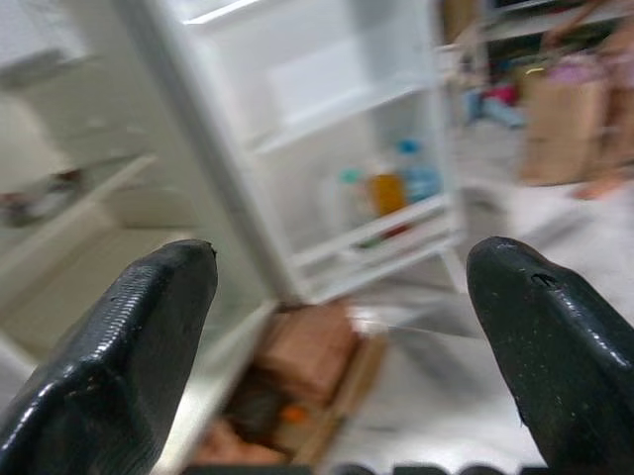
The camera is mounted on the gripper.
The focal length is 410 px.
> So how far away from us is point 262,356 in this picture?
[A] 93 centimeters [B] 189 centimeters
A
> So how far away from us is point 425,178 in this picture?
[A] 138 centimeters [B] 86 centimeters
B
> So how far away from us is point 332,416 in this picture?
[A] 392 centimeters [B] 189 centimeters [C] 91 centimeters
C
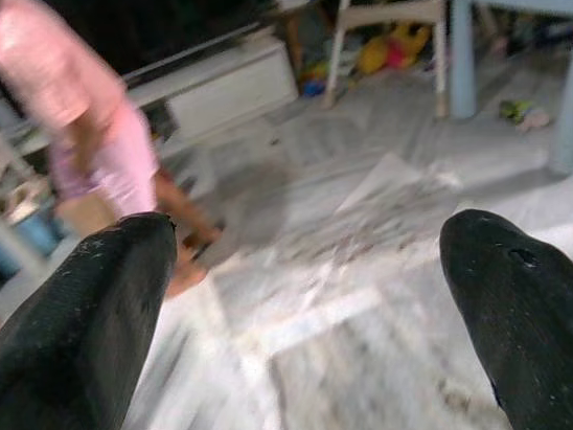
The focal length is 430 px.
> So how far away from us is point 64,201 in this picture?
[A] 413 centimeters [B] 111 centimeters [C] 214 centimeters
B
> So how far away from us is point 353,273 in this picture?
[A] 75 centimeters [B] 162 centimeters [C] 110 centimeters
C
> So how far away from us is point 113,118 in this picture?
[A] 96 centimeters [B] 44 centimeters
A
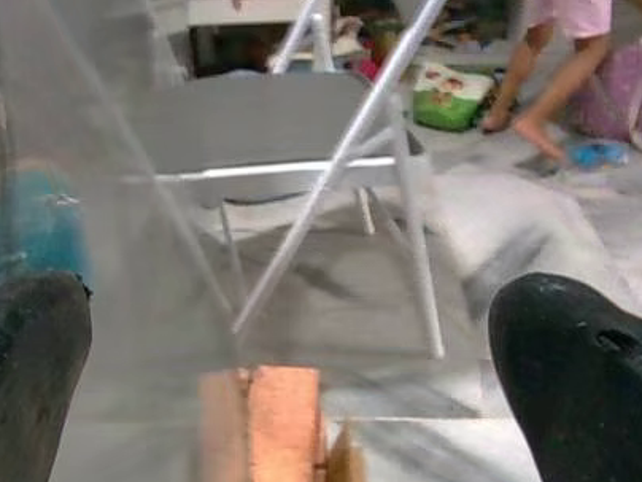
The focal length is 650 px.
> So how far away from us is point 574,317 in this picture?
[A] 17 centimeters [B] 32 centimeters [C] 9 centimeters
C
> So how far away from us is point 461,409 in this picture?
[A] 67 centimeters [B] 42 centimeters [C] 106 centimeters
C
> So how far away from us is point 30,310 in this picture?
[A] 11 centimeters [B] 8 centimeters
B
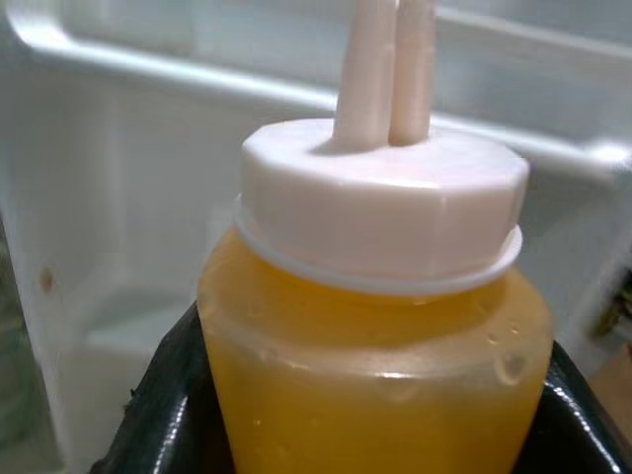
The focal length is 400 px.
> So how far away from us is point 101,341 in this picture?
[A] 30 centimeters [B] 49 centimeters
A
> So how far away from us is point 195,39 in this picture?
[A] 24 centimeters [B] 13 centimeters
A
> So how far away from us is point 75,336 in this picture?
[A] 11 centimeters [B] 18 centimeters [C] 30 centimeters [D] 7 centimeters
C
